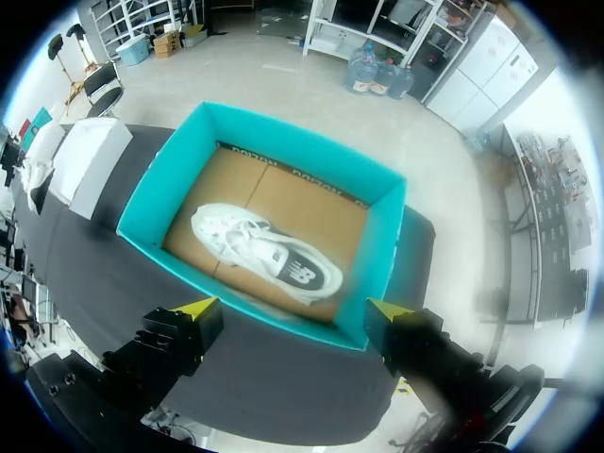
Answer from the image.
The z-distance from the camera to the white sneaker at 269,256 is 305 millimetres.
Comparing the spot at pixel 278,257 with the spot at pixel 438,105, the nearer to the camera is the spot at pixel 278,257.
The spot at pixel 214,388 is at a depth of 299 millimetres.
